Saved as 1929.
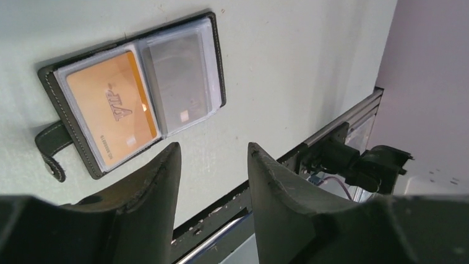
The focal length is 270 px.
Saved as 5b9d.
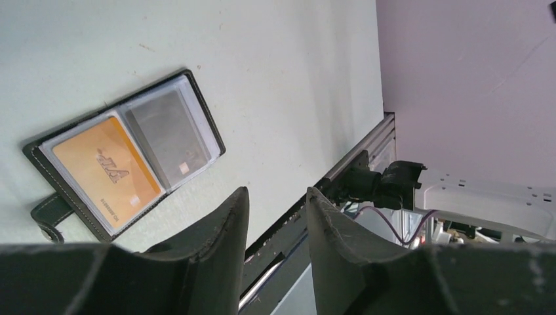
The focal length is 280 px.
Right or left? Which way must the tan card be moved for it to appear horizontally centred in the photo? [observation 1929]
Right
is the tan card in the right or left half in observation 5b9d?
Left
